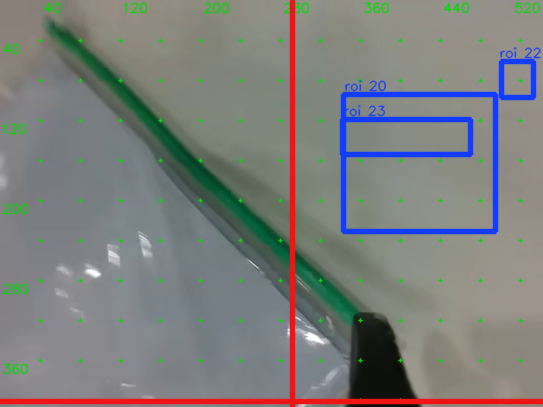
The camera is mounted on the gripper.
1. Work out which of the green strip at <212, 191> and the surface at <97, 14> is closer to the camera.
The green strip at <212, 191> is nearer.
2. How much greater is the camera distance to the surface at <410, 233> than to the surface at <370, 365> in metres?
0.185 metres behind.
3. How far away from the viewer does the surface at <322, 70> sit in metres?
Estimated at 0.317 metres.
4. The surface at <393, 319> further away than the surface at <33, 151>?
Nope
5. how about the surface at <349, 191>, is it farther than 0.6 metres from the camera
Nope
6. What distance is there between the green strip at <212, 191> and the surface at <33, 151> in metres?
They're about 0.139 metres apart.
